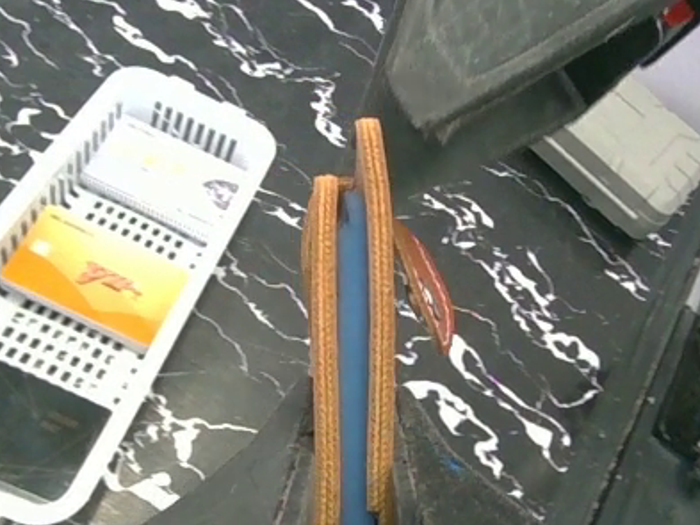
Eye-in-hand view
> Q: distance between the point at (32, 360) and the point at (526, 280)?
1: 33.2 cm
2: 64.8 cm
1
> Q: distance between the point at (654, 257) and the point at (211, 93)?
1: 11.9 cm
2: 64.6 cm
3: 20.9 cm
4: 36.8 cm
4
> Q: distance between the point at (458, 216) and the point at (579, 344)?
1: 3.5 cm
2: 12.6 cm
3: 8.2 cm
4: 5.4 cm
2
